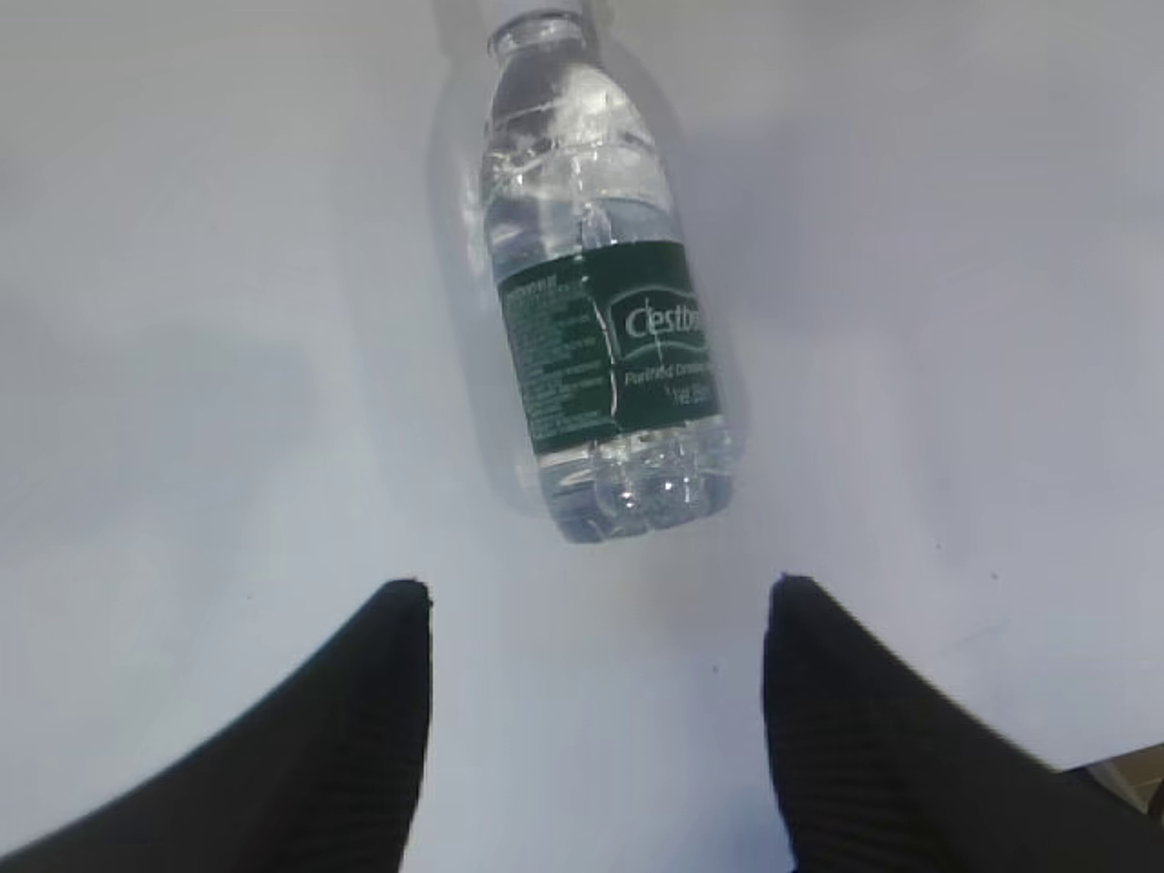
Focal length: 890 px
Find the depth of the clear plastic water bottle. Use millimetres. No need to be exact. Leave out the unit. 250
